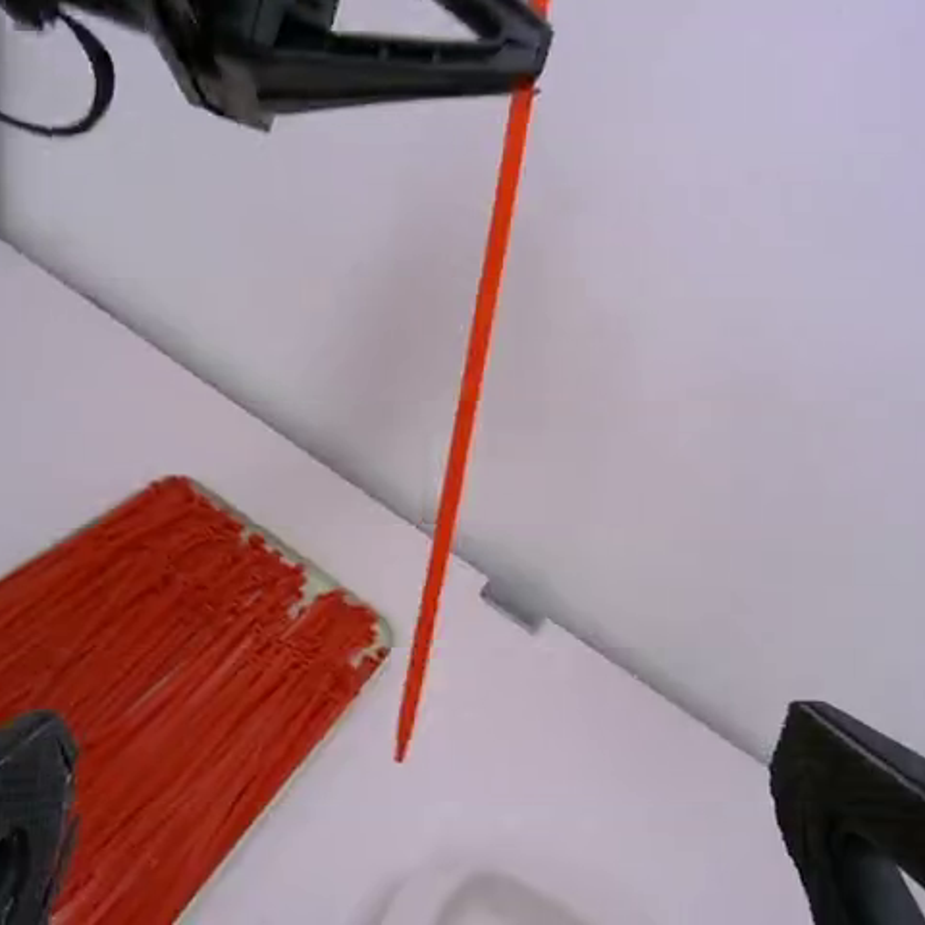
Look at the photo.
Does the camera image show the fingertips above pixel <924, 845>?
Yes.
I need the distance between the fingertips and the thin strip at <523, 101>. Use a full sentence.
The thin strip at <523, 101> is located 19 centimetres from the end effector's fingertips.
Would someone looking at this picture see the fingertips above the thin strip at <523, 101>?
No.
